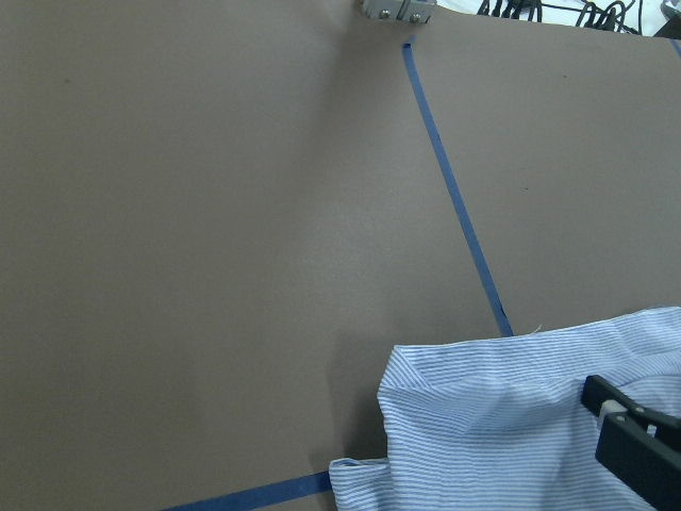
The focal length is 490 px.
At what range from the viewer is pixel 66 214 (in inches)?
11.71

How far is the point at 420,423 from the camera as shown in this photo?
0.291 m

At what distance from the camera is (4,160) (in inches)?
11.88

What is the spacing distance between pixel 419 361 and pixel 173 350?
0.472ft

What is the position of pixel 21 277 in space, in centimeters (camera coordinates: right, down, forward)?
(-17.7, 1.1, 27.4)

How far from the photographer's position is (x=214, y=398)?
0.909 feet

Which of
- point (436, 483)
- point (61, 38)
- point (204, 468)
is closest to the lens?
point (204, 468)

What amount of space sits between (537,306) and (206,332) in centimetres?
24.1

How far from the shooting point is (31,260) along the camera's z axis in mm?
280

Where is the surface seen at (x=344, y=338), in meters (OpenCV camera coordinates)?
(0.002, 0.051, 0.315)

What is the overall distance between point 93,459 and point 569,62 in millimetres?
560

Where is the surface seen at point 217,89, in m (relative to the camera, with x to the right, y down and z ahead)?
(-0.093, -0.127, 0.373)

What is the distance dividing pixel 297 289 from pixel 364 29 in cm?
26.8

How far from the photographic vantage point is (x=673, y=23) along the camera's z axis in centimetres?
74.8

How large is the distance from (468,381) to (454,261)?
10.1 centimetres

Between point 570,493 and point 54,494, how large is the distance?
0.946 ft

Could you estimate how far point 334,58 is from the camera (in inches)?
16.75

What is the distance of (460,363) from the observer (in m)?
0.306

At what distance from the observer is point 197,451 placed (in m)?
0.263

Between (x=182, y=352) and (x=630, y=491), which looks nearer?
(x=182, y=352)

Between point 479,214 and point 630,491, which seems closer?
point 630,491

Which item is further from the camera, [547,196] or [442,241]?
[547,196]

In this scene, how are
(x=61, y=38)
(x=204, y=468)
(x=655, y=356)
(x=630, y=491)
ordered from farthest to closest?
(x=655, y=356), (x=61, y=38), (x=630, y=491), (x=204, y=468)
